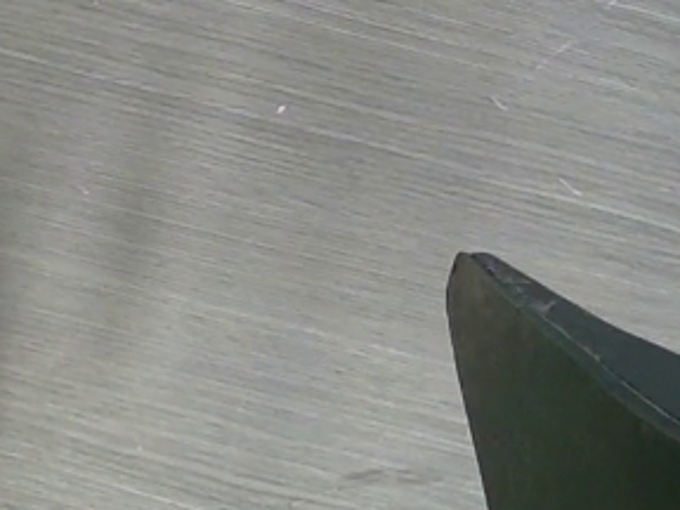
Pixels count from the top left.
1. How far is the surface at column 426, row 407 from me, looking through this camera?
I'd say 41.7 centimeters.
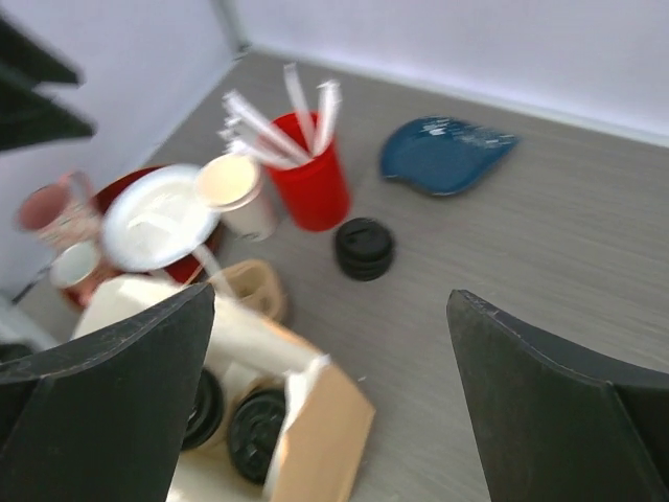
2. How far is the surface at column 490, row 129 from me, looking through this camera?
I'd say 64.0 centimeters.
